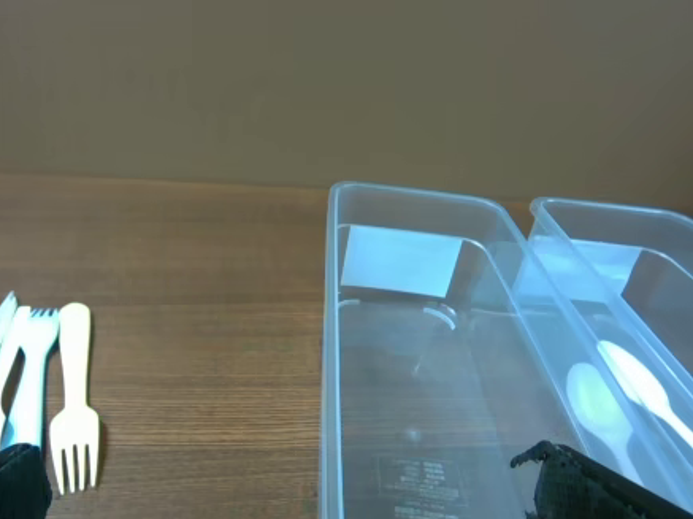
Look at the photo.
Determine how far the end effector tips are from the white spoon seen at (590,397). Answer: Estimated at 274 mm.
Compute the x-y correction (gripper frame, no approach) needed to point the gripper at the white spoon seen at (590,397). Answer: Move 176 mm right and 120 mm down.
